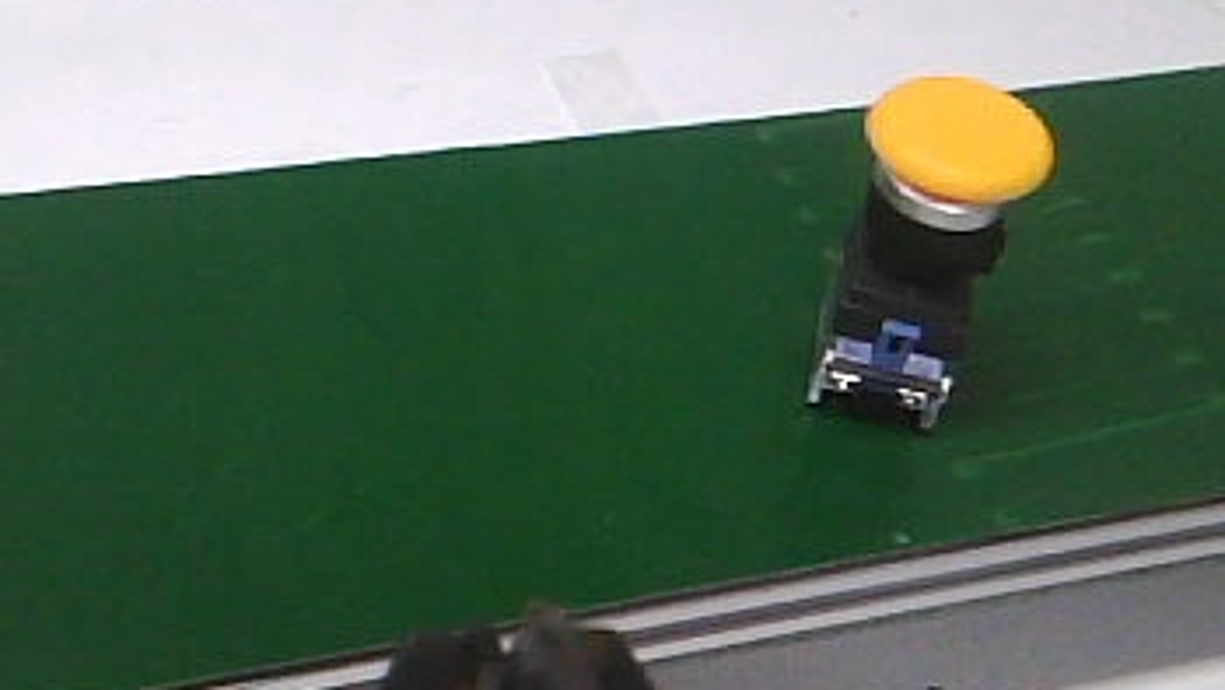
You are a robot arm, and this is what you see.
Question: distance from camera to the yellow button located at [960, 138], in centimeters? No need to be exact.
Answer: About 36 centimeters.

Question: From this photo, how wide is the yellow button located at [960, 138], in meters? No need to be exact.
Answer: About 0.04 meters.

